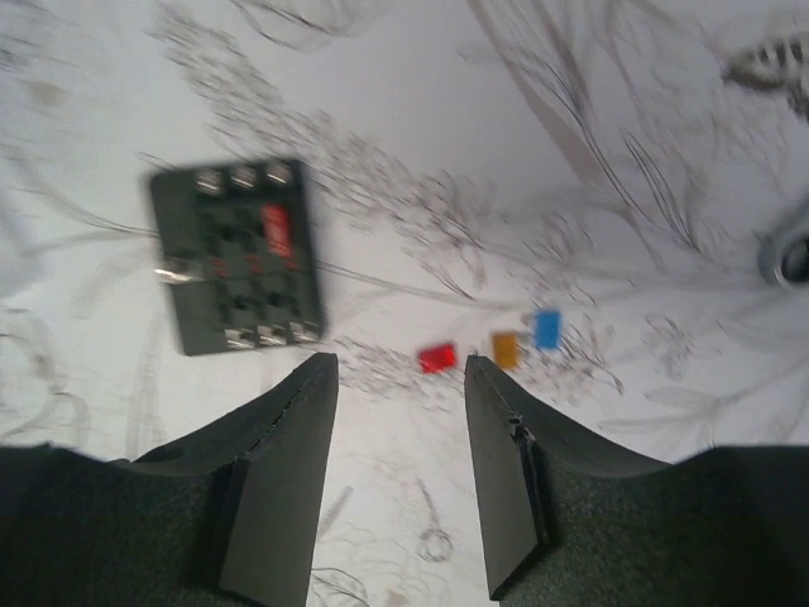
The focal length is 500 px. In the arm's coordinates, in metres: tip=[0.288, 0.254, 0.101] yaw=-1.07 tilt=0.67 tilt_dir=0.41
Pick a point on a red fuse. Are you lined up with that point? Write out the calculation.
Red fuse: at (436, 359)
Spot straight below the gripper: (384, 303)
Error right in the image ≈ 0.026 m
Error up in the image ≈ -0.029 m
Image right, in the arm's axes = (cos(yaw), sin(yaw)) = (cos(-1.07), sin(-1.07)) = (0.480, -0.877)
Image up, in the arm's axes = (-sin(yaw), cos(yaw)) = (0.877, 0.480)
Move = error right × image right + error up × image up = 0.026 × (0.480, -0.877) + (-0.029) × (0.877, 0.480) = (-0.013, -0.037) m
Goal = tip + move = (0.288, 0.254) + (-0.013, -0.037) = (0.275, 0.217) m
Length of the move = √((-0.013)² + (-0.037)²) = 0.039 m
Lined up (within 0.02 m)? 0.039 ≥ 0.02, so no
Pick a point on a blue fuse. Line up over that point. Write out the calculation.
Blue fuse: at (549, 319)
Spot straight below the gripper: (384, 303)
Error right in the image ≈ 0.082 m
Error up in the image ≈ -0.010 m
Image right, in the arm's axes = (cos(yaw), sin(yaw)) = (cos(-1.07), sin(-1.07)) = (0.480, -0.877)
Image up, in the arm's axes = (-sin(yaw), cos(yaw)) = (0.877, 0.480)
Move = error right × image right + error up × image up = 0.082 × (0.480, -0.877) + (-0.010) × (0.877, 0.480) = (0.031, -0.077) m
Goal = tip + move = (0.288, 0.254) + (0.031, -0.077) = (0.319, 0.177) m
Length of the move = √(0.031² + (-0.077)²) = 0.083 m
Already lined up (within 0.02 m)? 0.083 ≥ 0.02, so no
